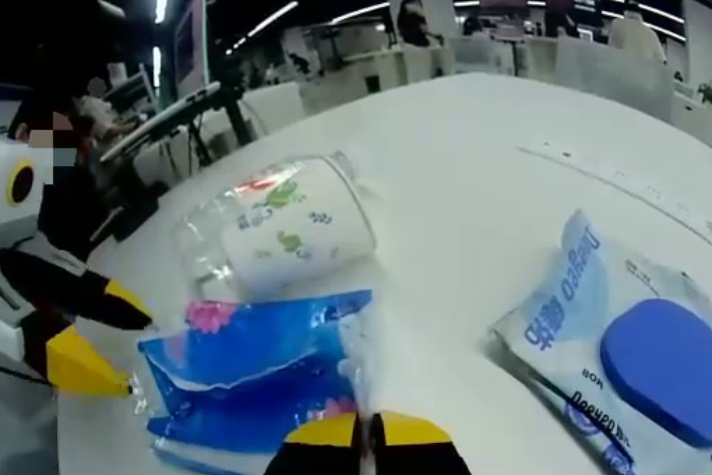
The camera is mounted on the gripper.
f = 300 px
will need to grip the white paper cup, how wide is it A gripper closing on the white paper cup needs an opening of about 0.081 metres.
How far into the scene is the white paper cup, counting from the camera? The camera is separated from the white paper cup by 0.161 metres.
